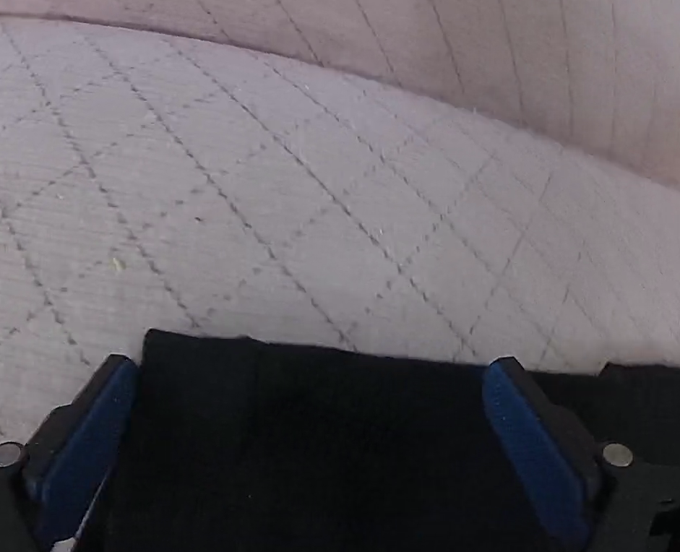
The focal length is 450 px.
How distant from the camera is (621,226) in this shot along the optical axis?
23.5 cm

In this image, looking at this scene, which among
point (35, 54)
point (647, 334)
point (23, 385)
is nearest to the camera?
point (23, 385)

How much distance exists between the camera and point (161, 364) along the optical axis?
11.1cm

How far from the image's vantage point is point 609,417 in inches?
5.92

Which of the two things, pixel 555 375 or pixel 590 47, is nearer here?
pixel 555 375

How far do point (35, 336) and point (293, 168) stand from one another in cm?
10.0

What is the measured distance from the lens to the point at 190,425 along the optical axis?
4.22 inches

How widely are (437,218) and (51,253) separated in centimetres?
13.6

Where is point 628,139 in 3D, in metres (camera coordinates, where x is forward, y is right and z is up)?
(0.303, 0.243, 0.107)

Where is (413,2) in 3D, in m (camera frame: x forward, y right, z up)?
(0.228, 0.047, 0.161)

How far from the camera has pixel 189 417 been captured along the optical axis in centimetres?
10.8

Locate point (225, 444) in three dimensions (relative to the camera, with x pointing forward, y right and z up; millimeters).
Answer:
(108, -29, -44)

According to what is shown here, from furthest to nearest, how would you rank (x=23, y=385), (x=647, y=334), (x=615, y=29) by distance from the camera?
(x=615, y=29)
(x=647, y=334)
(x=23, y=385)

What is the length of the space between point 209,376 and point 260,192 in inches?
2.44

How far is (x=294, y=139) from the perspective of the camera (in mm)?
157

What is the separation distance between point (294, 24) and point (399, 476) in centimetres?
19.4

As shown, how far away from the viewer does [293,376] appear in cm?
12.2

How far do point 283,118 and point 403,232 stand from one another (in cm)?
6.1

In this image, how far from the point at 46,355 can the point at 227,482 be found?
0.058 m

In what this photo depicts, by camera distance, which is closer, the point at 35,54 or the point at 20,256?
the point at 20,256

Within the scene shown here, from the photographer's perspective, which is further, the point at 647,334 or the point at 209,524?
the point at 647,334

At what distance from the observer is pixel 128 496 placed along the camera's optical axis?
0.306 ft

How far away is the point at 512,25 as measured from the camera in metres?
0.245
